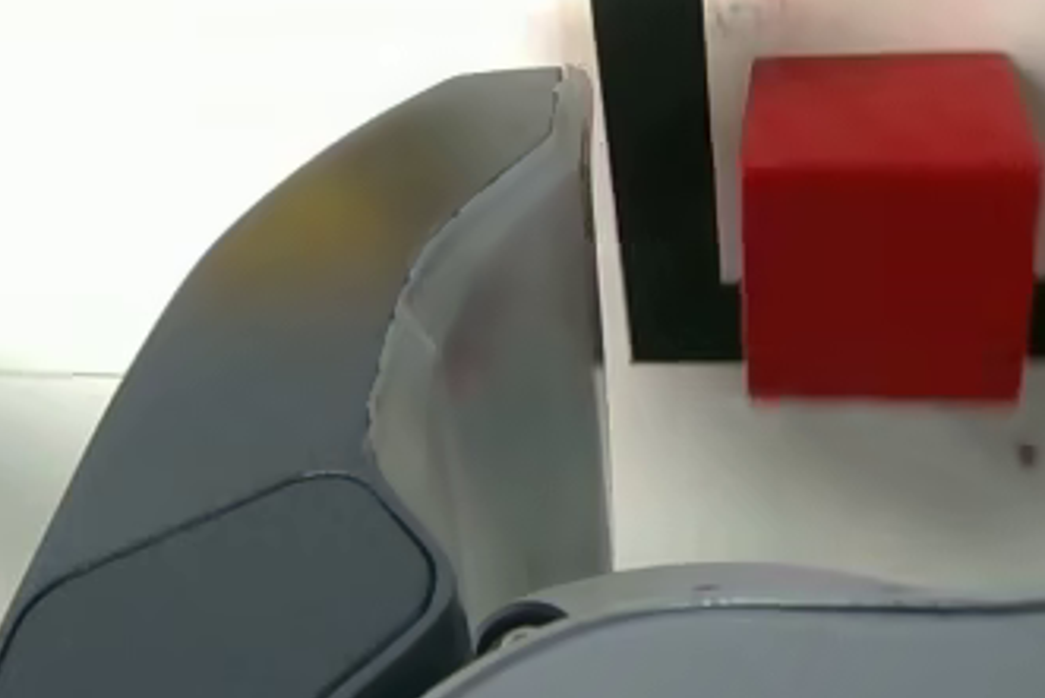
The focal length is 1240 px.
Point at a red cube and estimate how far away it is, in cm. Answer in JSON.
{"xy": [888, 168], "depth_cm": 16.6}
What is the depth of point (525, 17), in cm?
20.4
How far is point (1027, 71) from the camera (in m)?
0.196
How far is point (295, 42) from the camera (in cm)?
21.3
